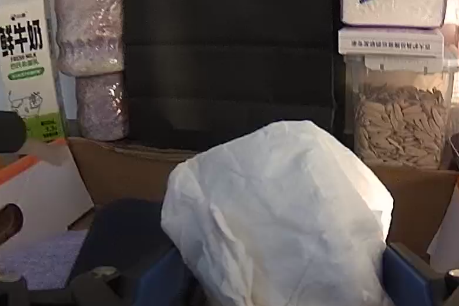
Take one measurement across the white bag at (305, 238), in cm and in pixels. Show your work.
Real size ≈ 6.4 cm
Endpoints: (209, 297), (386, 189)
Size in the image = √((386 - 209)² + (297 - 189)²) = 207 px
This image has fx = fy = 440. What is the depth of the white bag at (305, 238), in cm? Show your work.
Depth = focal length × real size / size in the image = 440 × 6.4 / 207 = 13.6 cm
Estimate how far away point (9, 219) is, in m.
0.286
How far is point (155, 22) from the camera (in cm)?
48.6
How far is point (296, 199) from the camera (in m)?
0.126
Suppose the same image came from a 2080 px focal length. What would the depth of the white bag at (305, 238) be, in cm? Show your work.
Depth = focal length × real size / size in the image = 2080 × 6.4 / 207 = 64.3 cm
